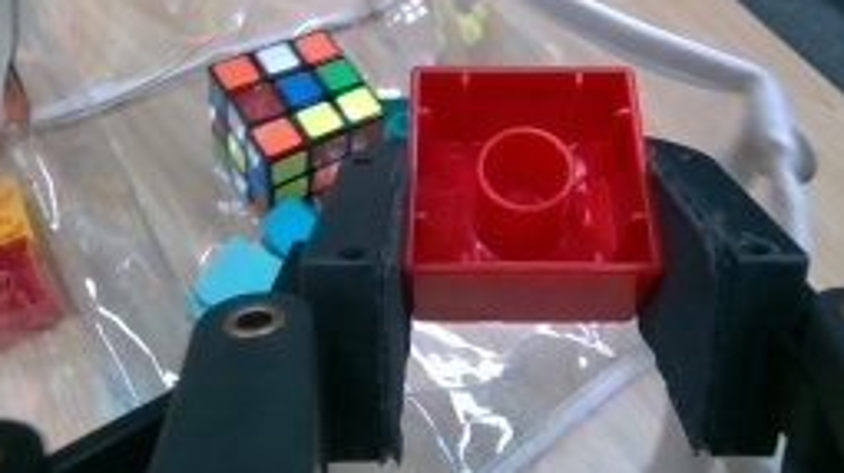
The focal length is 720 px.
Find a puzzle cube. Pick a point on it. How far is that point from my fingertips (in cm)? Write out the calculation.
Where the fingertips would meet: pixel (519, 187), depth ≈ 11.2 cm
Puzzle cube: pixel (296, 107), depth ≈ 29.6 cm
Forward = object depth - fingertip depth = 29.6 - 11.2 = 18.4 cm
Right of the fingertips ≈ -7.7 cm
Down from the fingertips ≈ -2.2 cm
Distance = sqrt(forward^2 + right^2 + down^2) = sqrt(18.4^2 + (-7.7)^2 + (-2.2)^2) = 20.1 cm
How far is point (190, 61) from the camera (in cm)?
36.6
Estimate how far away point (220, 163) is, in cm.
33.8
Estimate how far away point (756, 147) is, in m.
0.14
